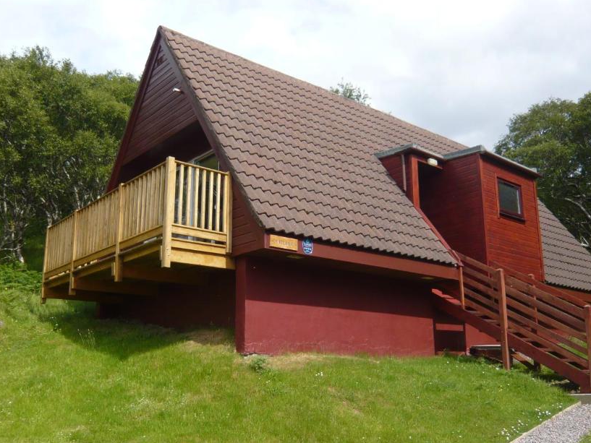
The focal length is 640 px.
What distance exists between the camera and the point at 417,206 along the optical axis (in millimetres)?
14984

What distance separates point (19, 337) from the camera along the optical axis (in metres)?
13.6

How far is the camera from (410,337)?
1356cm

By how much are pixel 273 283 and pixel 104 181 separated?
68.2ft

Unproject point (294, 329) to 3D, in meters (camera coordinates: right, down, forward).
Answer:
(-0.01, 1.94, 11.55)

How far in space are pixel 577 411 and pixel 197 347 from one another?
20.9ft

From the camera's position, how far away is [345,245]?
469 inches

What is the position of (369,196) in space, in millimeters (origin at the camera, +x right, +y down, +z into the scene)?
(1595, -533, 13890)

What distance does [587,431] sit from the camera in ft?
29.5

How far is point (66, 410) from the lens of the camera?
9574 mm

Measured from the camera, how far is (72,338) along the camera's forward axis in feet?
44.8

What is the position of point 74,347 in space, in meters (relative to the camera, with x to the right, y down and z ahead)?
(-4.44, 2.52, 12.93)

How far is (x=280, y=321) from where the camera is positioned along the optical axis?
11.4 m

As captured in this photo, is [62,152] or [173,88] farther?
[62,152]

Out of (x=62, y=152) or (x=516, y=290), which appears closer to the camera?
(x=516, y=290)

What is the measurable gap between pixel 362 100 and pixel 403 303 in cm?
3297

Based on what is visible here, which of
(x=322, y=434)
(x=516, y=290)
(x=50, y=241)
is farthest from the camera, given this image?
(x=50, y=241)

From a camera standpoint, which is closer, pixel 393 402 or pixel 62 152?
pixel 393 402

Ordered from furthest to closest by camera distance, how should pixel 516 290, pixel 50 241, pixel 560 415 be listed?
pixel 50 241
pixel 516 290
pixel 560 415

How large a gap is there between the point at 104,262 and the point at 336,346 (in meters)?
4.84

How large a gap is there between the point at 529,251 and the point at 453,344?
3527 mm

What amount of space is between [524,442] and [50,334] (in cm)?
988

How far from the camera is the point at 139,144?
16.0 m
